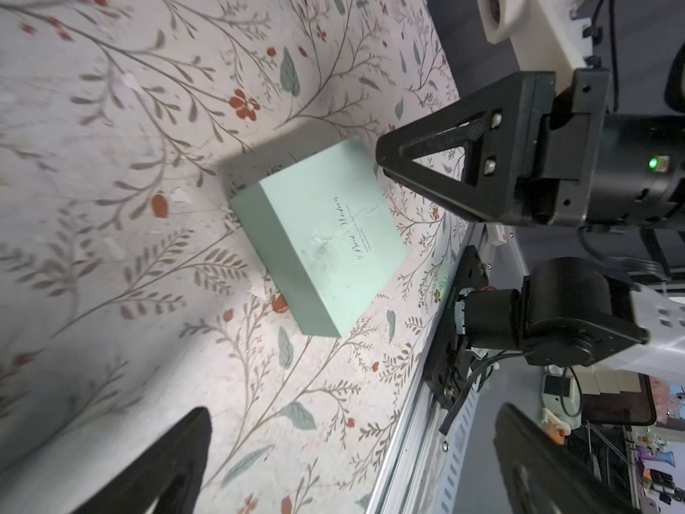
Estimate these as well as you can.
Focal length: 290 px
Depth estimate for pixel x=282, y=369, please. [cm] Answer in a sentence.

I'd estimate 17.6 cm.

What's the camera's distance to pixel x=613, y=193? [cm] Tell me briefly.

Depth: 13.5 cm.

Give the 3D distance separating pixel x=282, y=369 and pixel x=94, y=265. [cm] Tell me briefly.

Just about 10.5 cm.

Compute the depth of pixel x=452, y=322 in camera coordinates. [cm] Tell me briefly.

31.8 cm from the camera.

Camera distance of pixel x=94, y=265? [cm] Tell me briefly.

Estimated at 12.2 cm.

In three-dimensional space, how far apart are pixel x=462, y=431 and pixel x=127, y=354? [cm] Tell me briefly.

Roughly 33.3 cm in a straight line.

